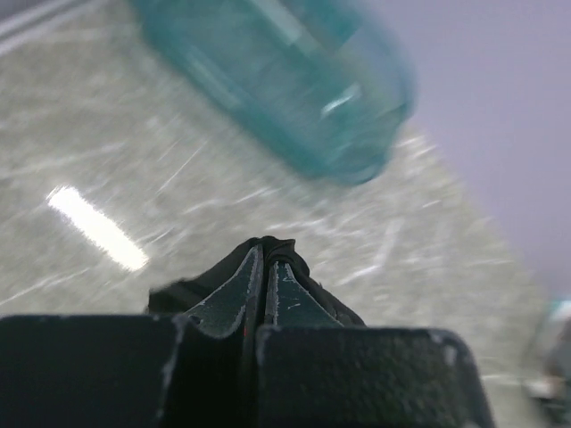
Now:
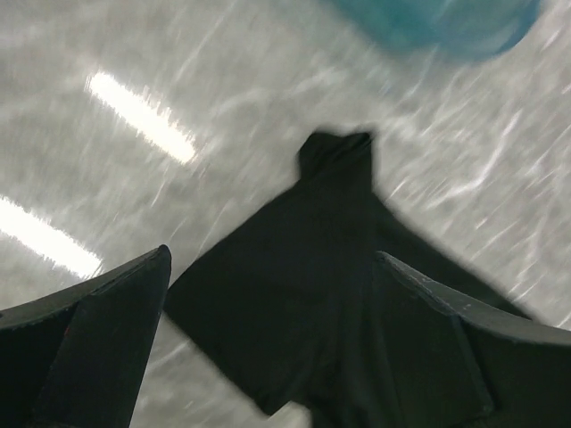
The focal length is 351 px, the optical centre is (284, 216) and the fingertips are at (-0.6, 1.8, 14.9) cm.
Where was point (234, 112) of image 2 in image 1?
[199, 213]
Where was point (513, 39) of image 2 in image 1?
[376, 172]
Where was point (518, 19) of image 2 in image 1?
[374, 163]
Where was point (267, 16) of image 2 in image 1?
[224, 154]
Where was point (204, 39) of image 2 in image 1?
[182, 166]
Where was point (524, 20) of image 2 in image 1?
[379, 162]
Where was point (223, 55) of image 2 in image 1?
[193, 176]
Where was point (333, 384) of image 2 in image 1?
out of view
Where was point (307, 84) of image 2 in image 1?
[249, 197]
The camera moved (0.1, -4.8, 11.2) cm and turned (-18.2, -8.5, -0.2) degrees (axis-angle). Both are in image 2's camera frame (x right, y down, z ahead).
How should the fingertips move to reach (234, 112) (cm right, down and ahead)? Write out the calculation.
Same point in image 1: (199, 213)
Lens distortion: small
Corrected for the turn = (199, 213) rotated by (18.2, 8.5, 0.2) degrees = (250, 98)
Disparity in x = 250 - 234 = 16 px
Pixels from centre = 250 - 284 = -34 px
Depth = (focal length * move right - pixels from centre * move ahead) / disparity = (351 * 0.1 - (-34) * 11.2) / 16 = (35.1 - (-380.8)) / 16 = 415.9 / 16 = 26.0 cm
Right of the camera = (x - centre x) * depth / focal length = (234 - 284) * 26.0 / 351 = -3.7 cm
Down from the camera = (y - centre y) * depth / focal length = (112 - 216) * 26.0 / 351 = -7.7 cm
From the fingertips = (right, down, depth) - fingertips = (-3.7, -7.7, 26.0) - (-0.6, 1.8, 14.9) = (-3.1, -9.5, 11.1) cm
Between the fingers? no
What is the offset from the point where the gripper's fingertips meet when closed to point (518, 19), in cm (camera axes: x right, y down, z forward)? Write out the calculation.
Same point in image 1: (374, 163)
Lens distortion: small
Corrected for the turn = (374, 163) rotated by (18.2, 8.5, 0.2) degrees = (447, 32)
Disparity in x = 447 - 518 = -71 px
Pixels from centre = 447 - 284 = 163 px
Depth = (focal length * move right - pixels from centre * move ahead) / disparity = (351 * 0.1 - 163 * 11.2) / (-71) = (35.1 - 1825.6) / (-71) = -1790.5 / (-71) = 25.2 cm
Right of the camera ≈ 17.1 cm
Down from the camera ≈ -14.4 cm
From the fingertips = (right, down, depth) - fingertips = (17.1, -14.4, 25.2) - (-0.6, 1.8, 14.9) = (17.7, -16.2, 10.3) cm
Between the fingers? no
